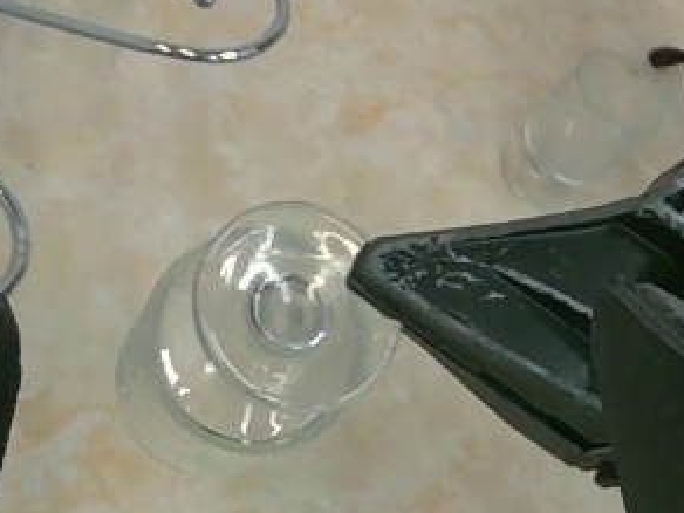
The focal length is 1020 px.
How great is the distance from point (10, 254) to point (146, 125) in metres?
0.13

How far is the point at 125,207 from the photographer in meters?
0.62

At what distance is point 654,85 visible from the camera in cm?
84.9

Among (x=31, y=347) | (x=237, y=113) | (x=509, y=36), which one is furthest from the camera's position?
(x=509, y=36)

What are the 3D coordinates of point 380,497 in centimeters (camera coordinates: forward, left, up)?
(60.6, -2.2, -14.0)

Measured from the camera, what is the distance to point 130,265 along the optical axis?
60.9cm

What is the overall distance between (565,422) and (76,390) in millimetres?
353

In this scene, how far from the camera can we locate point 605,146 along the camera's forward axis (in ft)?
2.60

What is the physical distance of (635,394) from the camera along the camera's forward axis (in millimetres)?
134

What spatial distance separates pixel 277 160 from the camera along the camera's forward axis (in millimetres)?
681

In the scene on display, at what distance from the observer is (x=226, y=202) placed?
2.142 ft

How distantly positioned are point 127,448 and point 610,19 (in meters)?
0.57

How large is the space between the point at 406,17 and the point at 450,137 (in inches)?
4.37

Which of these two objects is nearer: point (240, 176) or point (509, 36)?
point (240, 176)

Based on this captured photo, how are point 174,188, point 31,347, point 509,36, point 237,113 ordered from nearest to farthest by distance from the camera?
point 31,347
point 174,188
point 237,113
point 509,36

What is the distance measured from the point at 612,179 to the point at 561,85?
87 mm

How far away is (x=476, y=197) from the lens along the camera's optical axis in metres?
0.73

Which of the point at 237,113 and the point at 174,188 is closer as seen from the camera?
the point at 174,188

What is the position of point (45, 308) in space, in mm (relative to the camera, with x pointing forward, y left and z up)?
(578, 170, -29)

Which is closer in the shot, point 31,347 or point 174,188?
point 31,347

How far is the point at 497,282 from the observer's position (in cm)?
27.0

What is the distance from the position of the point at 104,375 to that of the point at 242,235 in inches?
13.30

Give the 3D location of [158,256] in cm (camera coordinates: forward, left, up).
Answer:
(61.9, 11.3, 0.1)
